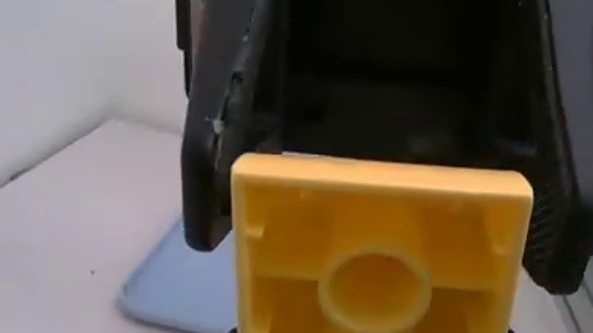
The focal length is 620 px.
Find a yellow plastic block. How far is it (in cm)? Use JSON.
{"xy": [377, 330], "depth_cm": 7.2}
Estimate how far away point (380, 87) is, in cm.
14.6
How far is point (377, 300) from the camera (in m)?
0.074
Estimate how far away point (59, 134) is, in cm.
83.5
